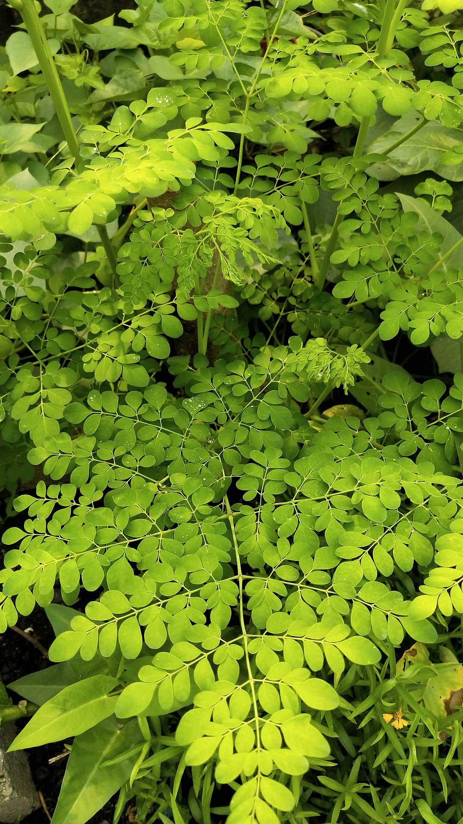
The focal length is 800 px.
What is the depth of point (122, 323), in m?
0.51
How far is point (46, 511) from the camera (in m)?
0.46
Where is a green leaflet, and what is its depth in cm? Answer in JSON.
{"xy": [69, 712], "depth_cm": 48.1}
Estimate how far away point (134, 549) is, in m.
0.44
